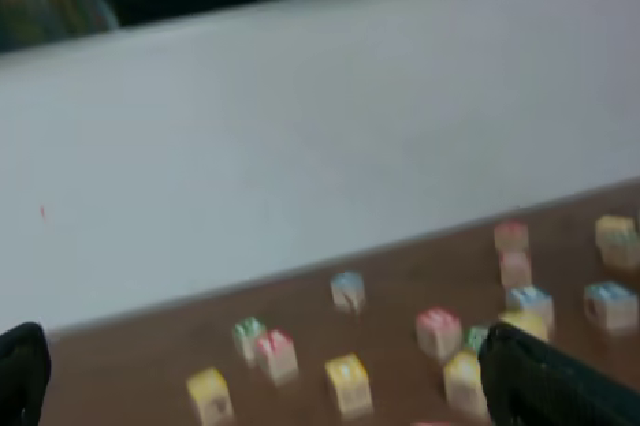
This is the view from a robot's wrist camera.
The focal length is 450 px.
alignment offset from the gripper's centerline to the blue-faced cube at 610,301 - 32 centimeters to the right, 20 centimeters down
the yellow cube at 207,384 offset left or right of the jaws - 5 centimeters to the left
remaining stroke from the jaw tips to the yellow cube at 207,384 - 22 centimeters
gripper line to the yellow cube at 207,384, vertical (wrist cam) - 26 centimeters down
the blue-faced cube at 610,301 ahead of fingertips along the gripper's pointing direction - 25 centimeters
